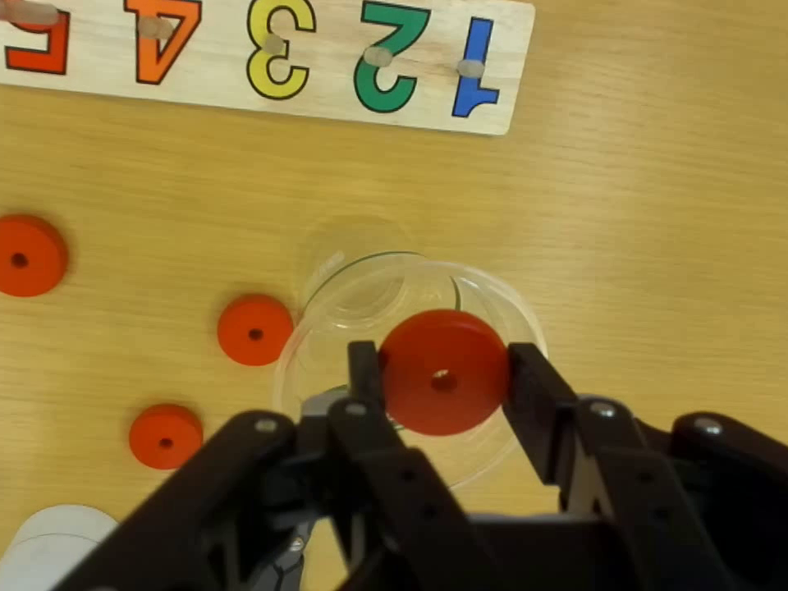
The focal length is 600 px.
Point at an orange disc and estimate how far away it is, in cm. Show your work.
Position in the image: (20, 247)
Edge pixels: (21, 215), (21, 296)
Size in the image = 296 - 215 = 81 px
Actual size: about 3.6 cm
Distance from the camera = focal length * actual size / size in the image = 600 * 3.6 / 81 = 26.7 cm
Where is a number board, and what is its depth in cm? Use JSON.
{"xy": [213, 66], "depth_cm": 24.0}
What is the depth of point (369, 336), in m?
0.31
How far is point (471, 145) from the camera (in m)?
0.28
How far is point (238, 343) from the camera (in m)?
0.29
